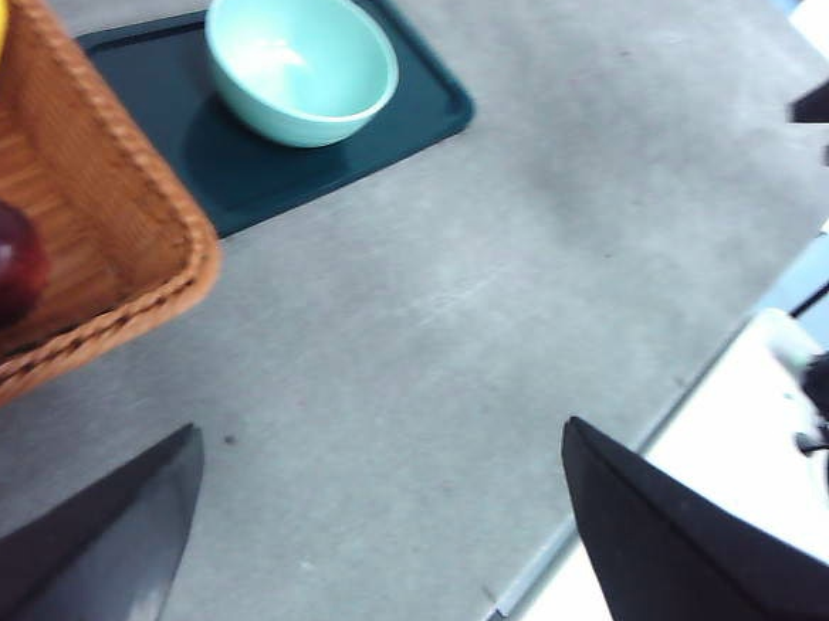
the bowl @ (301,60) side relative to gripper (left/right) ... left
camera-to-bowl @ (301,60) distance ... 18.3 in
